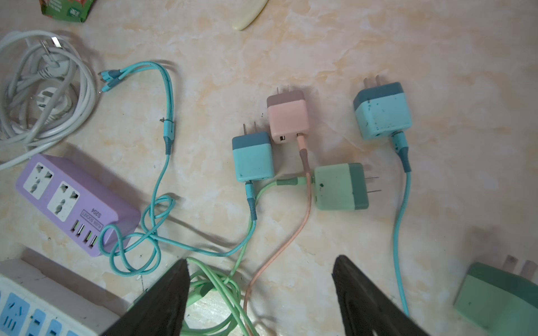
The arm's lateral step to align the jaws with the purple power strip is 8 inches to the left.
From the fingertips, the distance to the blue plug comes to 4 inches.
